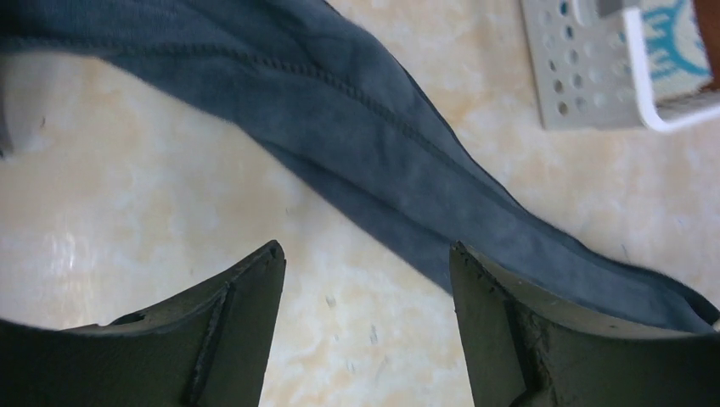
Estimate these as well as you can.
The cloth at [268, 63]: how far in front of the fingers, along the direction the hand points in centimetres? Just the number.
10.9
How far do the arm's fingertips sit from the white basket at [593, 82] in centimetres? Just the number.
16.9
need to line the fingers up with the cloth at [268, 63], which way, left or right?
left
